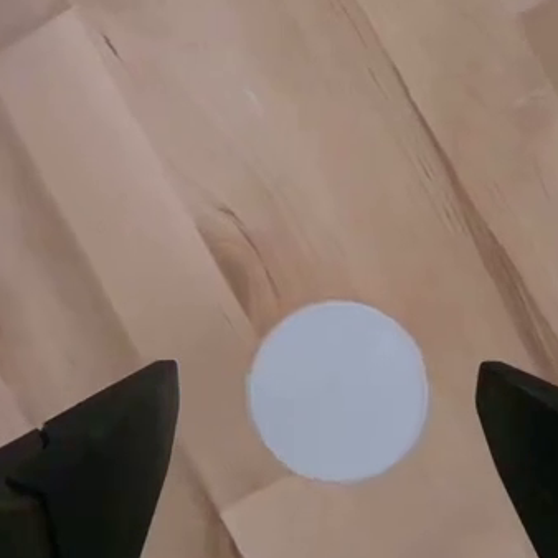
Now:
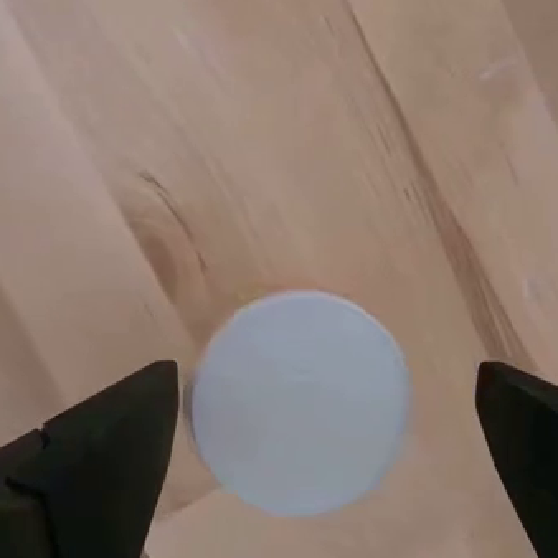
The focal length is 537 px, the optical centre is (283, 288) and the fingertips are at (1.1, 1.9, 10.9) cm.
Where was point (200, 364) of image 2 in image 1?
[254, 364]
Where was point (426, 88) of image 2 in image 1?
[460, 120]
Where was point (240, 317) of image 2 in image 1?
[285, 324]
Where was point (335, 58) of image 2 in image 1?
[379, 101]
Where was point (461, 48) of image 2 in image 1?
[491, 83]
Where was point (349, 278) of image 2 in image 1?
[400, 292]
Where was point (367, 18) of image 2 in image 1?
[405, 66]
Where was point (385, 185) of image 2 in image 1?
[427, 207]
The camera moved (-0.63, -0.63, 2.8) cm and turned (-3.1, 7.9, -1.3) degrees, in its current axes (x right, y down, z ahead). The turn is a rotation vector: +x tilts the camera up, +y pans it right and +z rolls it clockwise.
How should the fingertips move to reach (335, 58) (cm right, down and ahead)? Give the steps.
Match in image 1: (379, 101)
Lens distortion: small
Without the rotation = (379, 101) rotated by (3.1, -7.9, 1.3) degrees = (310, 72)
Parallax in x = 310 - 335 = -25 px
Pixels from centre = 310 - 283 = 27 px
Depth = (focal length · move right - pixels from centre · move ahead) / parallax = (537 · (-0.63) - 27 · 2.8) / (-25) = (-338.31 - 75.6) / (-25) = -413.91 / (-25) = 16.6 cm
Right of the camera = (x - centre x) · depth / focal length = (335 - 283) · 16.6 / 537 = 1.6 cm
Down from the camera = (y - centre y) · depth / focal length = (58 - 288) · 16.6 / 537 = -7.1 cm
Offset = (right, down, depth) - fingertips = (1.6, -7.1, 16.6) - (1.1, 1.9, 10.9) = (0.5, -9.0, 5.7) cm
Between the fingers? no
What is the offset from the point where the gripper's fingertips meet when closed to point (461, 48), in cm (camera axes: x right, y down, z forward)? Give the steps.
Match in image 1: (491, 83)
Lens distortion: small
Without the rotation = (491, 83) rotated by (3.1, -7.9, 1.3) degrees = (418, 63)
Parallax in x = 418 - 461 = -43 px
Pixels from centre = 418 - 283 = 135 px
Depth = (focal length · move right - pixels from centre · move ahead) / parallax = (537 · (-0.63) - 135 · 2.8) / (-43) = (-338.31 - 378) / (-43) = -716.31 / (-43) = 16.7 cm
Right of the camera = (x - centre x) · depth / focal length = (461 - 283) · 16.7 / 537 = 5.5 cm
Down from the camera = (y - centre y) · depth / focal length = (48 - 288) · 16.7 / 537 = -7.5 cm
Offset = (right, down, depth) - fingertips = (5.5, -7.5, 16.7) - (1.1, 1.9, 10.9) = (4.4, -9.4, 5.8) cm
Between the fingers? no
